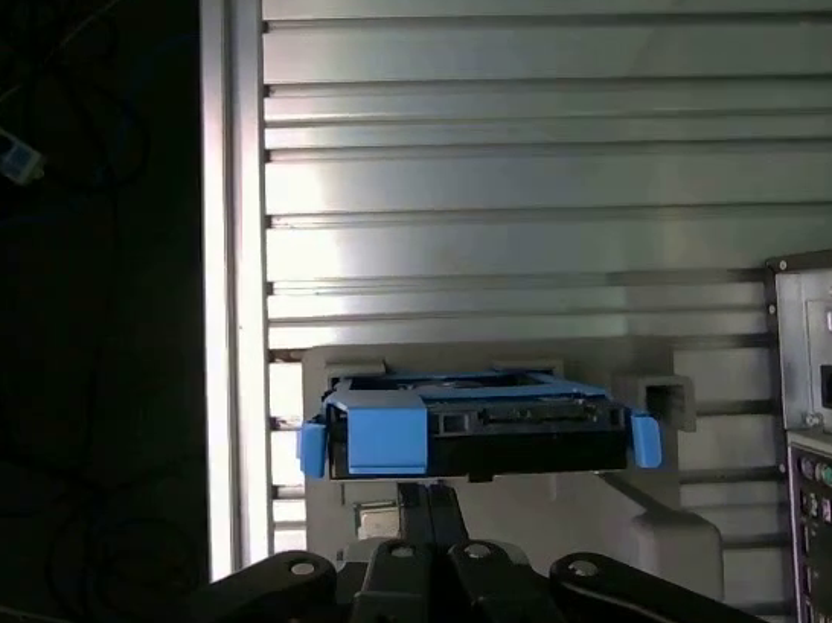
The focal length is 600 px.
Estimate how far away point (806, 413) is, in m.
0.342
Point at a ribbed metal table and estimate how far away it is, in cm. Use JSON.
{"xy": [508, 137], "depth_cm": 36.2}
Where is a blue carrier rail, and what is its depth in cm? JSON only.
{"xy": [387, 440], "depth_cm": 19.5}
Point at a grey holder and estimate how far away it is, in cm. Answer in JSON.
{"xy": [662, 517], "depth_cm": 21.9}
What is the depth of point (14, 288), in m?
1.156
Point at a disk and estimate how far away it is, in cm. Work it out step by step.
Pixel: (485, 434)
Endpoints: (304, 425), (636, 425)
Apparent span = 636 - 304 = 332 px
Actual span ≈ 11.0 cm
Distance from the camera = focal length × actual span / apparent span = 600 × 11.0 / 332 = 19.9 cm
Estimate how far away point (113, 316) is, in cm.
116.3
